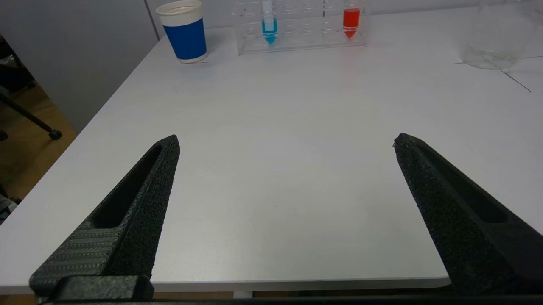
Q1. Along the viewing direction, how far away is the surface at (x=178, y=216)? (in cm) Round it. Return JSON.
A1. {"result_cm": 26}

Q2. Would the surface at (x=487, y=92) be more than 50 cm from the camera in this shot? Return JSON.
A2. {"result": false}

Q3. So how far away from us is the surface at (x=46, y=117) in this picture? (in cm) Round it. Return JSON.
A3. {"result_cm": 199}

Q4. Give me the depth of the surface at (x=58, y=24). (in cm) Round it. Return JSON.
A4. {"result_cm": 73}

